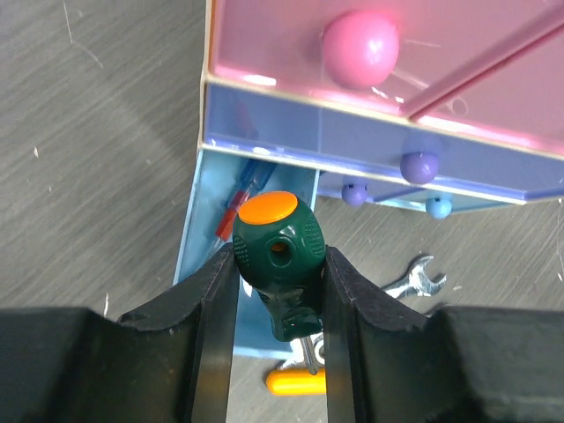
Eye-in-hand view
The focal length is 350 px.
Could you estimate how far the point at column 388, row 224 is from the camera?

12.0 in.

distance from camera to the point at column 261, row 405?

10.4 in.

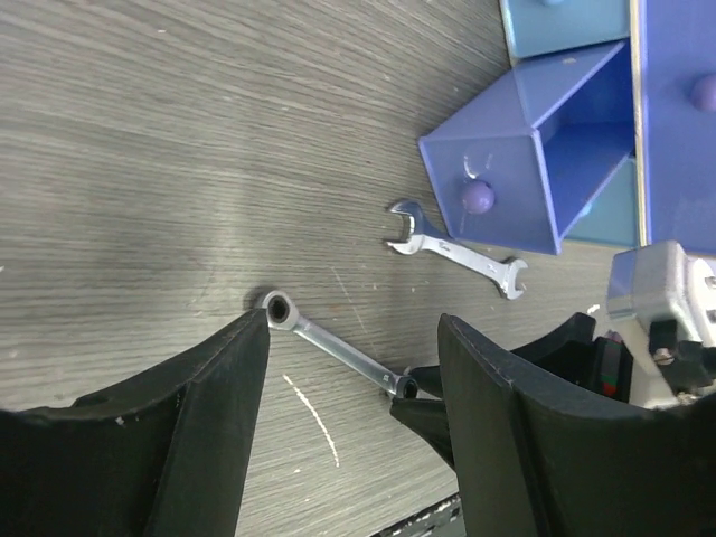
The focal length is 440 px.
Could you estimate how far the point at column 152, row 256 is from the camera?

6.9 in.

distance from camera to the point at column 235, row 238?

7.8 in.

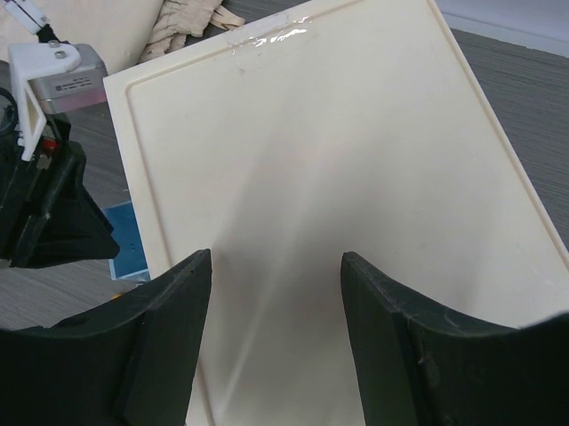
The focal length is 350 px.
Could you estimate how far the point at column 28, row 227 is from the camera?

9.2 in.

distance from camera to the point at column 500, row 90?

15.8 in.

